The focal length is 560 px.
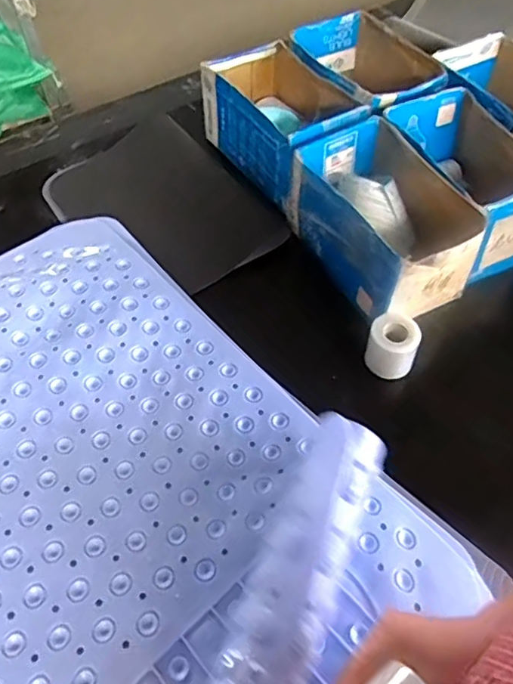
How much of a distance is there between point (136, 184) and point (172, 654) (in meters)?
0.764

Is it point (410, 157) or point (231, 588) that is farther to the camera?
point (410, 157)

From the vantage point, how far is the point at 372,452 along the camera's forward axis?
0.599 m

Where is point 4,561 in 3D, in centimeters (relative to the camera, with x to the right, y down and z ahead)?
(-26.5, 23.0, 61.8)

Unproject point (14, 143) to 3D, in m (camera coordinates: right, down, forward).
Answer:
(-0.491, -0.404, 1.141)

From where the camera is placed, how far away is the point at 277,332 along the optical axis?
3.127 ft

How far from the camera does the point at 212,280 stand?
1.007 m

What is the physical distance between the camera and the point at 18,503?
2.140 feet

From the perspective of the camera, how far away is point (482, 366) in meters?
0.764

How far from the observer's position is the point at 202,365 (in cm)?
76.1

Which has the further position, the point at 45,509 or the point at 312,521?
the point at 45,509

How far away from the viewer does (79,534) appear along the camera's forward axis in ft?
2.078

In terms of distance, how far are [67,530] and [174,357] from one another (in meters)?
0.247

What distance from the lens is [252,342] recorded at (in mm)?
968

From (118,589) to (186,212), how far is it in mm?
645

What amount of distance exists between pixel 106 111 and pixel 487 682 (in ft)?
3.975

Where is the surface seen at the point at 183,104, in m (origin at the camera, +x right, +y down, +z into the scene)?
(-0.157, -0.515, 1.203)

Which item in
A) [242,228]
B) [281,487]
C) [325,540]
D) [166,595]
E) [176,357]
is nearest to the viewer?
[325,540]

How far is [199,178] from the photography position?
1.007m

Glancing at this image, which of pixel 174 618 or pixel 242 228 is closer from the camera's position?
pixel 174 618

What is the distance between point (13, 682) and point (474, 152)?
0.974 metres

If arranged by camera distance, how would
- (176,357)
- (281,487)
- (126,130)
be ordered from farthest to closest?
(126,130)
(176,357)
(281,487)

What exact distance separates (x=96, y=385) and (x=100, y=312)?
118mm
